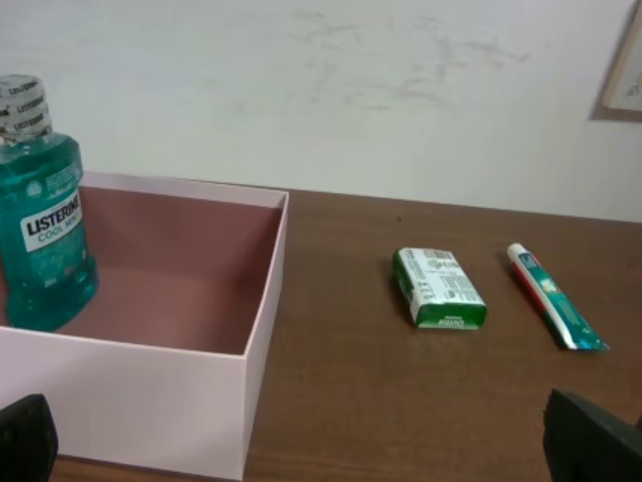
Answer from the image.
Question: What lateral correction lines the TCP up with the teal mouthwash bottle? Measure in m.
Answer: 0.159 m to the left

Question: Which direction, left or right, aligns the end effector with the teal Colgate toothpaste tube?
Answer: Right

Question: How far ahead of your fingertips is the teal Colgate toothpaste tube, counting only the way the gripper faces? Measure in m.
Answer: About 0.262 m

